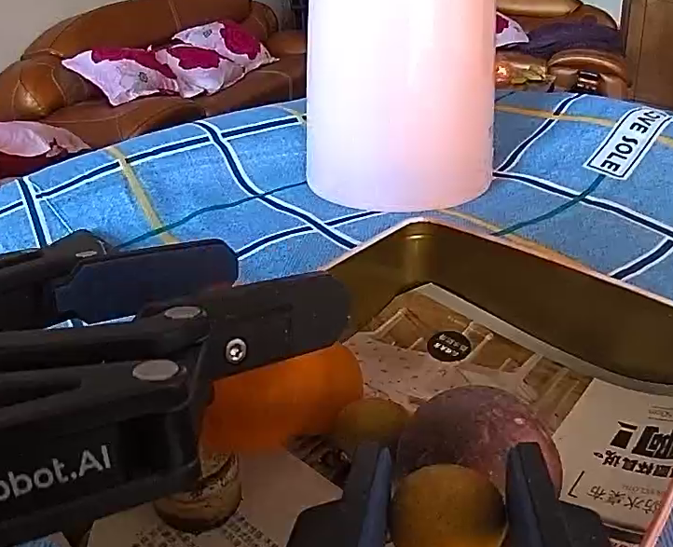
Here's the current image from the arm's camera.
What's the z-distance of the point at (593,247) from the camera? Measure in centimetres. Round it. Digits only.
32
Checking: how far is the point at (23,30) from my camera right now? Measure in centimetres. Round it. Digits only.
228
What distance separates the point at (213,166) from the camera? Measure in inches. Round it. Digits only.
17
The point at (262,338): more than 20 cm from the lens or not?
No.
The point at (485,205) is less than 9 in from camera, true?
No.
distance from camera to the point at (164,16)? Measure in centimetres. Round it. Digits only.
270
